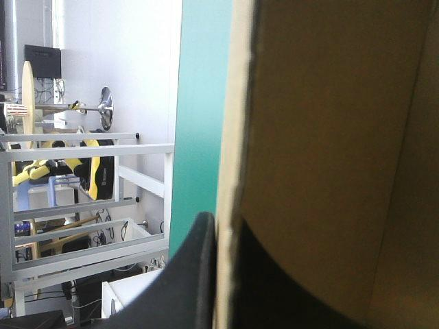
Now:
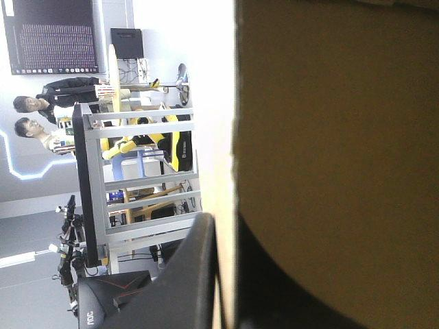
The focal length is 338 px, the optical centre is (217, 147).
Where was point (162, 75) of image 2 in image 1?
[81, 98]
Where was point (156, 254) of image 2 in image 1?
[69, 291]
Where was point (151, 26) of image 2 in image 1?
[74, 47]
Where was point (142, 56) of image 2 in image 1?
[59, 76]
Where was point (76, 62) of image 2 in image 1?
out of view
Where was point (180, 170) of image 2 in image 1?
[98, 198]
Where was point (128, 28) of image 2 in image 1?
[45, 46]
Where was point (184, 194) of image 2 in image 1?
[103, 224]
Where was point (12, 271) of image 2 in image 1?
out of view
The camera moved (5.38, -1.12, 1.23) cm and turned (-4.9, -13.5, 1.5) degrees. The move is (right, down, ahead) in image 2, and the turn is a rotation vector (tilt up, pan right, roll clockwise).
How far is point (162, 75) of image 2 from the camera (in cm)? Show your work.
Match in image 1: (81, 98)
Lens distortion: small
Corrected for the turn = (81, 98) rotated by (4.9, 13.5, -1.5) degrees = (164, 74)
Disparity in x = 164 - 162 = 2 px, too small to triangulate
Estimated depth ≈ 463.9 cm
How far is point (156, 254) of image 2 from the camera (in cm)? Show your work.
Match in image 1: (69, 291)
Lens distortion: small
Corrected for the turn = (69, 291) rotated by (4.9, 13.5, -1.5) degrees = (163, 252)
Disparity in x = 163 - 156 = 7 px, too small to triangulate
Estimated depth ≈ 249.7 cm
